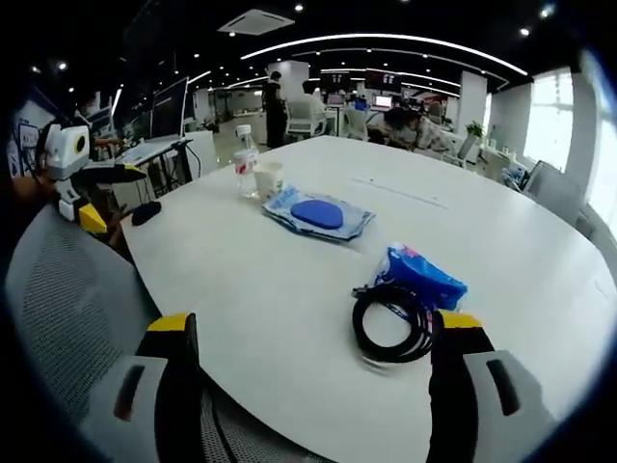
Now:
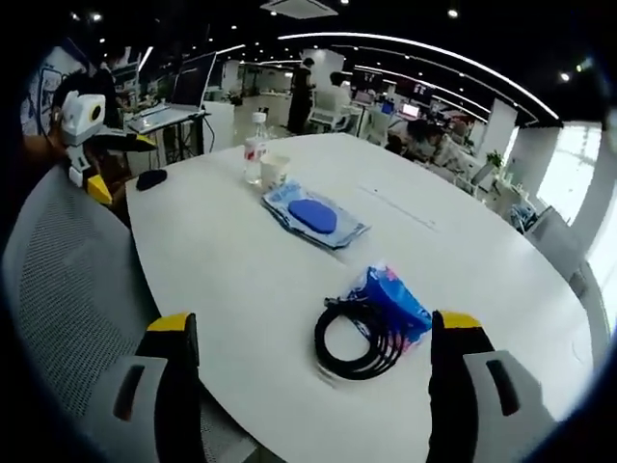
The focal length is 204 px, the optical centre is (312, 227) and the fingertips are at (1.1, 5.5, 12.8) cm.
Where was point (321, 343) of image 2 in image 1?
[362, 334]
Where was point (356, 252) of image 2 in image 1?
[368, 239]
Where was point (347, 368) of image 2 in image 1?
[394, 353]
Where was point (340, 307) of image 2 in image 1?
[370, 294]
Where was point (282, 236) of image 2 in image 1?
[291, 239]
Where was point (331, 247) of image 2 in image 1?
[344, 239]
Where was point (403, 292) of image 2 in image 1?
[427, 266]
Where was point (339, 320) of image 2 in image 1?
[373, 308]
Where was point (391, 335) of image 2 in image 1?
[429, 310]
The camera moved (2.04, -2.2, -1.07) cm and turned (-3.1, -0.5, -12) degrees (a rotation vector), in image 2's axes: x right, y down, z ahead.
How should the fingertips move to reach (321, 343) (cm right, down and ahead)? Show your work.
Same point in image 1: (362, 334)
Lens distortion: too large to triangulate
Depth by eye ≈ 21.2 cm
Right of the camera ≈ 1.1 cm
Down from the camera ≈ 13.7 cm
Offset = (right, down, depth) - fingertips = (1.1, 13.7, 21.2) - (1.1, 5.5, 12.8) = (0.0, 8.2, 8.4) cm
Between the fingers? no
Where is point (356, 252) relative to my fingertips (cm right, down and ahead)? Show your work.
Same point in image 1: (368, 239)
Lens distortion: small
Without the rotation = (368, 239) rotated by (3.1, 0.5, 12) degrees = (367, 240)
Disparity in y = 240 - 252 = -12 px
Pixels from centre = 240 - 227 = 13 px
Depth = (focal length * move down - pixels from centre * move ahead) / disparity = (204 * (-2.2) - 13 * (-1.07)) / (-12) = (-448.8 - (-13.91)) / (-12) = -434.89 / (-12) = 36.2 cm
Right of the camera = (x - centre x) * depth / focal length = (356 - 312) * 36.2 / 204 = 7.8 cm
Down from the camera = (y - centre y) * depth / focal length = (252 - 227) * 36.2 / 204 = 4.4 cm
Offset = (right, down, depth) - fingertips = (7.8, 4.4, 36.2) - (1.1, 5.5, 12.8) = (6.7, -1.1, 23.4) cm
Between the fingers? no
